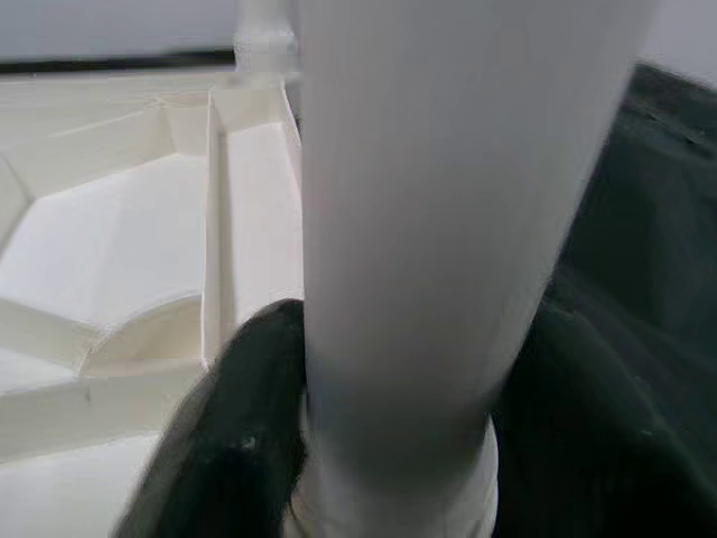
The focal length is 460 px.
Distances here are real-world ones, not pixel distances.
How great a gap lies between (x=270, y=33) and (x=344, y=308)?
16.04 inches

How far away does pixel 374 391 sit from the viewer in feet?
0.208

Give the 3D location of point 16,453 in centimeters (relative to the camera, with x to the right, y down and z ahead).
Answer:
(-11.5, 6.3, 15.2)

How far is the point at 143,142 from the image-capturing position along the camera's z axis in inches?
13.17

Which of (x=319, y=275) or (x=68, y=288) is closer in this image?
(x=319, y=275)

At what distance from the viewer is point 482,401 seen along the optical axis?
67 mm

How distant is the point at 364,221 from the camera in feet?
0.176

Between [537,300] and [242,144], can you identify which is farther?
[242,144]

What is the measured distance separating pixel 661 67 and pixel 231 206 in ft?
1.411

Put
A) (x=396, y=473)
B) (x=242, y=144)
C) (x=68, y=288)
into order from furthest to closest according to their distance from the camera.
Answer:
(x=242, y=144)
(x=68, y=288)
(x=396, y=473)

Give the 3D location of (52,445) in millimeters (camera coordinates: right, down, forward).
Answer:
(-104, 61, 153)

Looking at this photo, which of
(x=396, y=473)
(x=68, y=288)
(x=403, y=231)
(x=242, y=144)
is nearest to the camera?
(x=403, y=231)

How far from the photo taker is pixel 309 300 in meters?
0.066

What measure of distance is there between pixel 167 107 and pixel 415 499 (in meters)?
0.339

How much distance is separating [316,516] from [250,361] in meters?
0.038

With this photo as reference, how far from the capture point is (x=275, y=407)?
60mm

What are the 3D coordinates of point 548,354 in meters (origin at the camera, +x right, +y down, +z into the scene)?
(0.027, 0.013, 0.065)

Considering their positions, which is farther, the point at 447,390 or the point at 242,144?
the point at 242,144

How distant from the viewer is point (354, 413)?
67mm

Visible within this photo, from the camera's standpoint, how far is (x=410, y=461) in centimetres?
7.1

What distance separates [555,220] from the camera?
0.055 m

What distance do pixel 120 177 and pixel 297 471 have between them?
0.315 metres

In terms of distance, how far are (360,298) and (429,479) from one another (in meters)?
0.037
